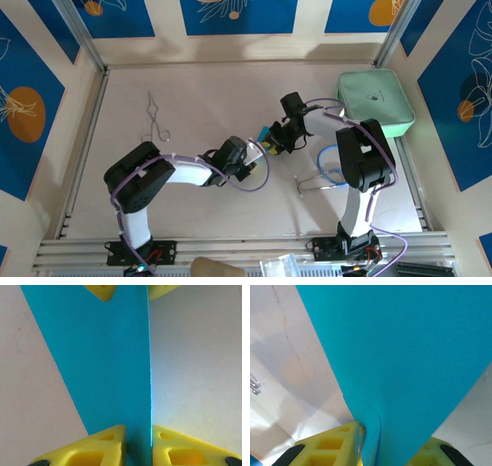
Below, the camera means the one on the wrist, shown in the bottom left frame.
To aim directly at the blue paper at [103, 350], the end effector must shift, in its own camera frame, up.
The fingertips would come level with the blue paper at [103, 350] after a forward move of 0.028 m.
Laterally, the blue paper at [103, 350] lies away from the gripper tips by 0.017 m left.
